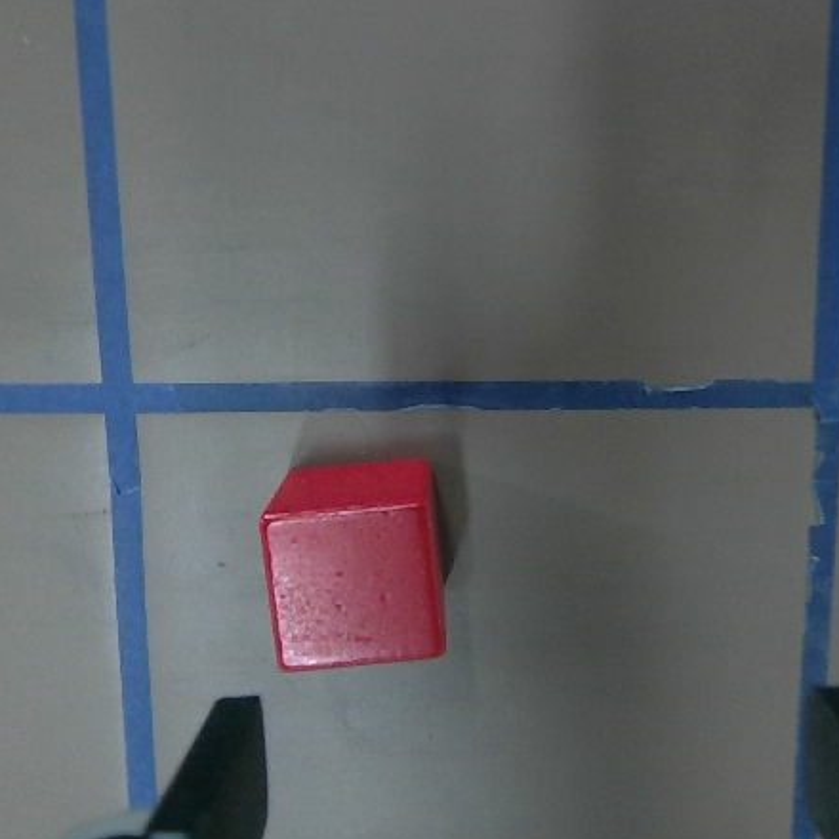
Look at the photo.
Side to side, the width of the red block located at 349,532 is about 5 centimetres.
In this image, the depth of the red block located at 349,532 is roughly 25 centimetres.
